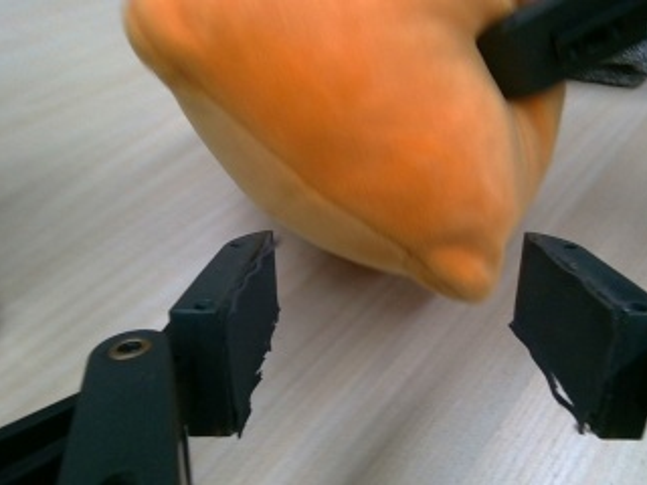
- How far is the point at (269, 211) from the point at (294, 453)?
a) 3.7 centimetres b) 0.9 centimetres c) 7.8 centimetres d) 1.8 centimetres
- c)
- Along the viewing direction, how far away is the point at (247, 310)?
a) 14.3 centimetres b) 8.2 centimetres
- b)
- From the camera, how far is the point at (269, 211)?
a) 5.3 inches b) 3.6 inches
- a)
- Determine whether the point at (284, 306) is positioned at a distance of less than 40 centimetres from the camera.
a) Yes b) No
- a)
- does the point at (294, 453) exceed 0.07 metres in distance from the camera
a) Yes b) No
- a)
